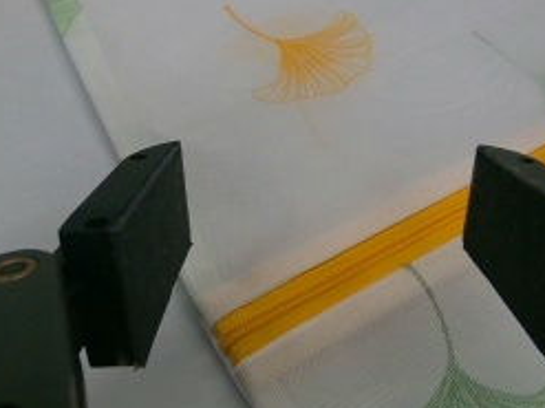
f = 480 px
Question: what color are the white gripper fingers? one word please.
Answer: black

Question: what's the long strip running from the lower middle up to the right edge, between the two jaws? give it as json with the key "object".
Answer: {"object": "zipper"}

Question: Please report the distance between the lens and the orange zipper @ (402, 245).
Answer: Approx. 13.9cm.

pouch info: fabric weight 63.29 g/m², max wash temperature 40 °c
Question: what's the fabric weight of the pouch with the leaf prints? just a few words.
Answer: 63.29 g/m²

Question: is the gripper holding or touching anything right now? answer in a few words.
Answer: nothing, the jaws are open

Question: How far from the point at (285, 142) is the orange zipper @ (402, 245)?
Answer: Approx. 5.0cm.

